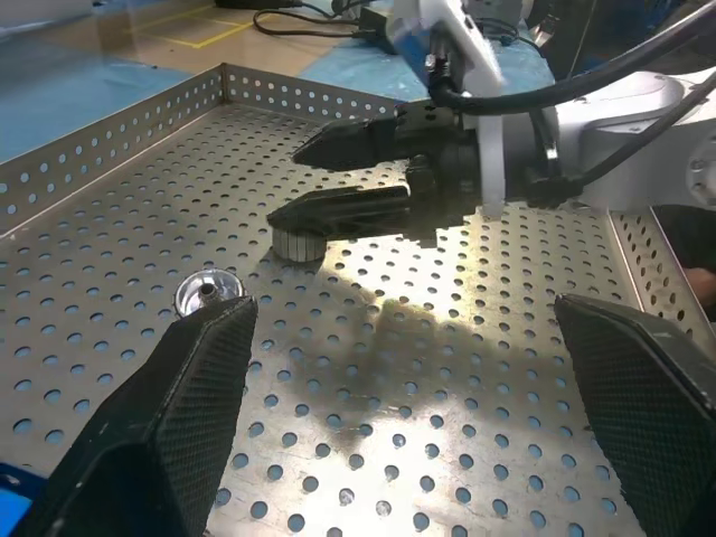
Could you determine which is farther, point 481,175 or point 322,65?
point 322,65

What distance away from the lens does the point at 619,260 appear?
31.6 centimetres

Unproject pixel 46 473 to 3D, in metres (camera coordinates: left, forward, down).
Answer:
(0.116, 0.161, 0.075)

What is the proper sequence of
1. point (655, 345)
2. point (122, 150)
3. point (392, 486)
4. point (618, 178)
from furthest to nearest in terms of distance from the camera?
1. point (122, 150)
2. point (618, 178)
3. point (392, 486)
4. point (655, 345)

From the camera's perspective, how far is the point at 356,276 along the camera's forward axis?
273 mm

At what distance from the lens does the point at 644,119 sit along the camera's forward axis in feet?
0.620

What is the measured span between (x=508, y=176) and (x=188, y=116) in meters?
0.333

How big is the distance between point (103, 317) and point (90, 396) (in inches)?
1.95

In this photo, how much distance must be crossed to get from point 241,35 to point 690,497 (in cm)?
77.7

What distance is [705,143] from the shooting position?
18.3cm

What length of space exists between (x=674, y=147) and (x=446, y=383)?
147 millimetres

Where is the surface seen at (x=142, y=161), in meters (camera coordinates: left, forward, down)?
(0.177, 0.358, -0.091)

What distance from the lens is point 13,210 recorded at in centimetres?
27.2

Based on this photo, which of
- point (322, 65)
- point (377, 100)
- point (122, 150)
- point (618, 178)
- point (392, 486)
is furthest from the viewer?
point (322, 65)

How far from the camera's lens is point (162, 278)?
0.833 ft

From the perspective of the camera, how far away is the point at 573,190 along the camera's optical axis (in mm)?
203

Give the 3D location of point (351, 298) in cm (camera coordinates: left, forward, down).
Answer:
(0.4, 25.8, 1.5)

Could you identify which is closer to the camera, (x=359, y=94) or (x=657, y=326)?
(x=657, y=326)

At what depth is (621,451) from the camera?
77mm

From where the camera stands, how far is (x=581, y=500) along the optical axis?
0.176 meters

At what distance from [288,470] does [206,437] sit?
0.377 feet

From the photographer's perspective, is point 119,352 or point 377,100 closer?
point 119,352

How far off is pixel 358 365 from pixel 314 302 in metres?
0.050
